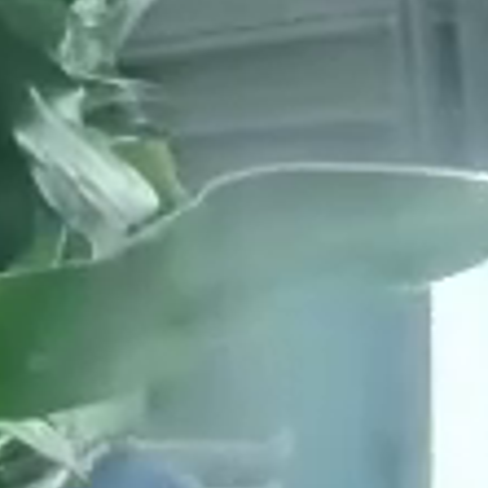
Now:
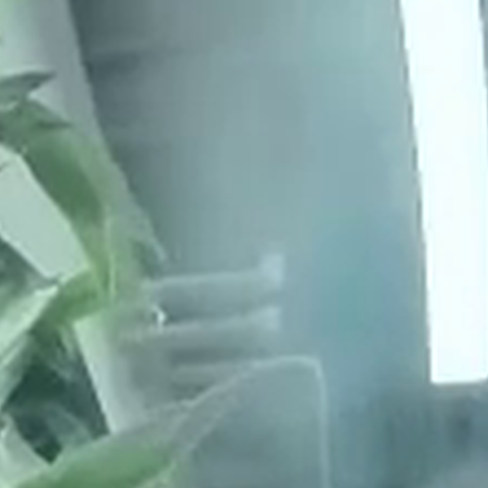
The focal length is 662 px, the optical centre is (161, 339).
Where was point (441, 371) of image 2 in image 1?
out of view
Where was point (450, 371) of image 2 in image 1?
out of view
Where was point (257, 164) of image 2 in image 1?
[279, 354]
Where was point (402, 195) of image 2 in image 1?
[414, 399]
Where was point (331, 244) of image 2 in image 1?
[341, 439]
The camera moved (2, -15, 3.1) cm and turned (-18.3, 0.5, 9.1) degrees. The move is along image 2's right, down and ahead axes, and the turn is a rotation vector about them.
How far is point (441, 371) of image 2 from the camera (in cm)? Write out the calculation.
In image 1: out of view, so can't triangulate
Depth ≈ 209.5 cm
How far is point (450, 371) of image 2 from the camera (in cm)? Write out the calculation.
In image 1: out of view, so can't triangulate
Depth ≈ 208.6 cm
